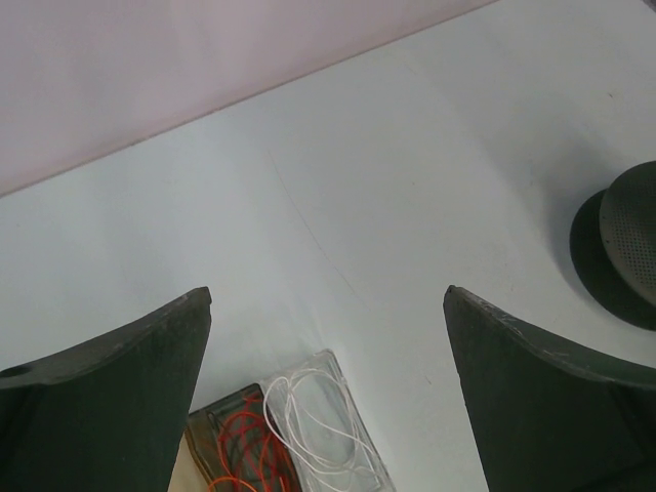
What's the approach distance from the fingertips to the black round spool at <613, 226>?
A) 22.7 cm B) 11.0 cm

A

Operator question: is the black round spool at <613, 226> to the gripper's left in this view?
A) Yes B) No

B

